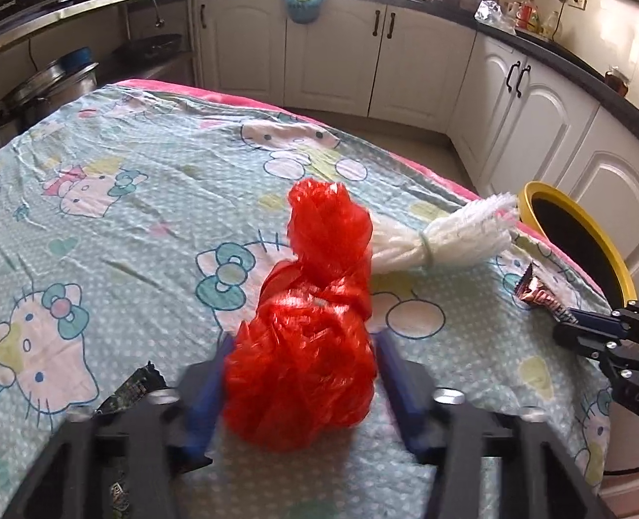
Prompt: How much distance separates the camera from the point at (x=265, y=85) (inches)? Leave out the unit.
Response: 49

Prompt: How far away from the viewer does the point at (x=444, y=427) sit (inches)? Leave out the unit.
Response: 3

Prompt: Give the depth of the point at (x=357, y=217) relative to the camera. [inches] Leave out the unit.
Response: 5

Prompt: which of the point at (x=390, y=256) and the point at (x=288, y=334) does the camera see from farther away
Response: point at (x=390, y=256)

